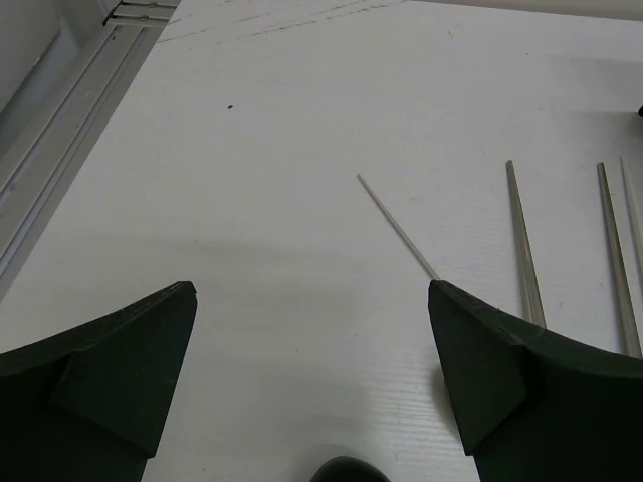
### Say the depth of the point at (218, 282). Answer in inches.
I'd say 9.6 in.

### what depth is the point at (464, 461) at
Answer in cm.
Somewhere near 19.4 cm.

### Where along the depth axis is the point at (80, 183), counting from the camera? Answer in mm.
The depth is 281 mm.

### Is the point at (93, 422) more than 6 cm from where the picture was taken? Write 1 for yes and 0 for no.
1

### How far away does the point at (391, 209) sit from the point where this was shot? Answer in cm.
Depth: 27.9 cm.

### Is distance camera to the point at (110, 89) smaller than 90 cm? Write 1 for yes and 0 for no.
1

